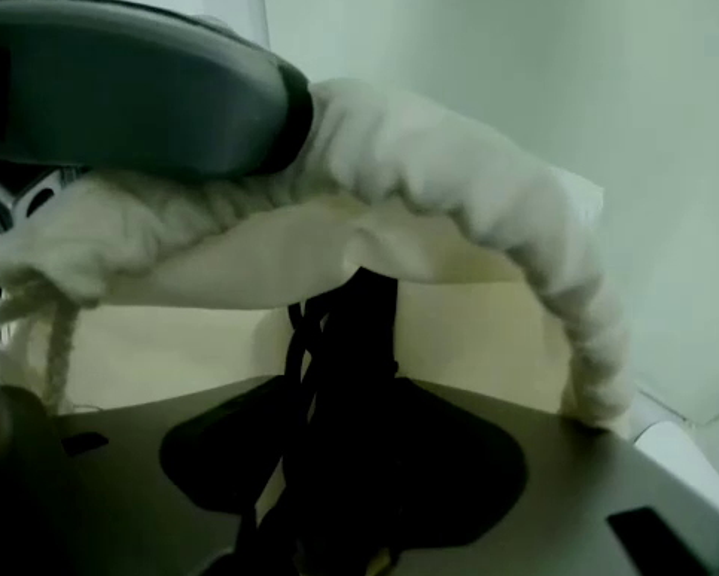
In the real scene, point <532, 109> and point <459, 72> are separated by 13.2cm, point to point.
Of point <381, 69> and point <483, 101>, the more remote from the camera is point <381, 69>.
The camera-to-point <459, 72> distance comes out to 25.7cm.
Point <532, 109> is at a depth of 23.6cm.
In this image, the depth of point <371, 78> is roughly 34.2cm.
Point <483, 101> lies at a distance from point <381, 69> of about 20.4cm.
